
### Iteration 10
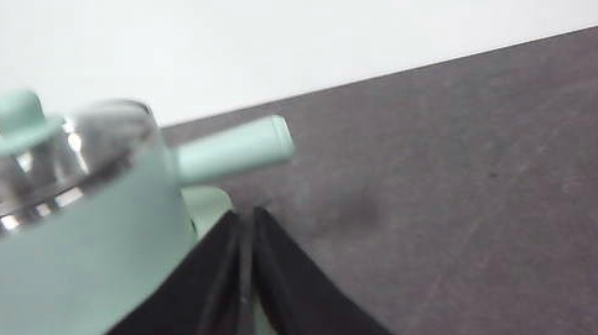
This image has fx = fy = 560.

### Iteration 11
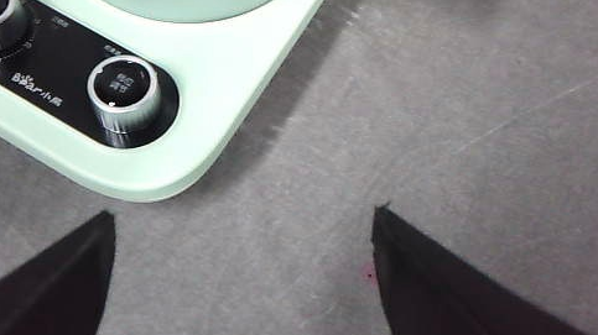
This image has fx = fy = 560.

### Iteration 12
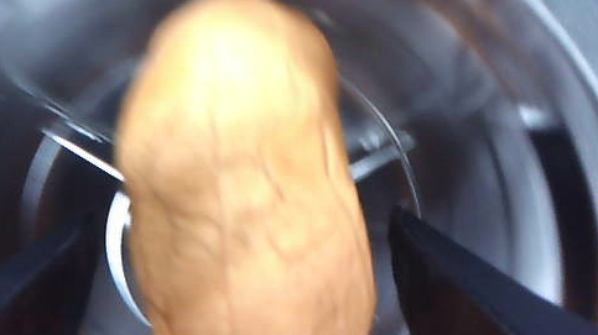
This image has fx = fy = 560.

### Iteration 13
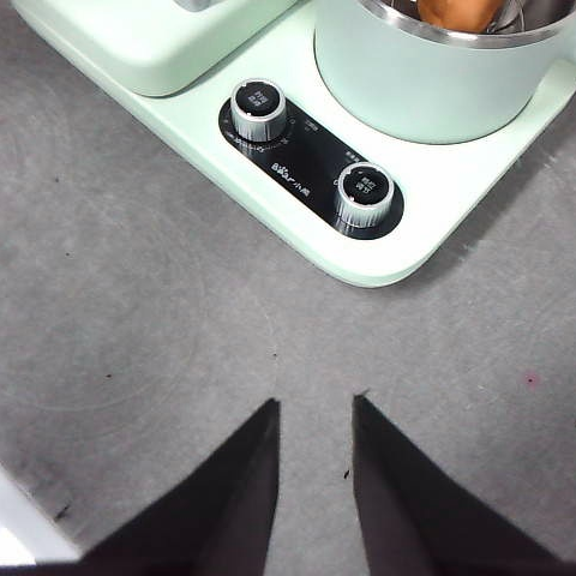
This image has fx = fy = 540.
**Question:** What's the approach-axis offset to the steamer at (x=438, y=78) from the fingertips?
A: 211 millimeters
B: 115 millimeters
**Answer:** A

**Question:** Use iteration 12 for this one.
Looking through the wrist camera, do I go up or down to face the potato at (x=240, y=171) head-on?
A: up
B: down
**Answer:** A

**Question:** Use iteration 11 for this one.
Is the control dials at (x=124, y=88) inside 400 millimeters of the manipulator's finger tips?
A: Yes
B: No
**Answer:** A

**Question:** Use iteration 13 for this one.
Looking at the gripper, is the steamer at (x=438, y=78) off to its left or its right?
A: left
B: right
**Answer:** B

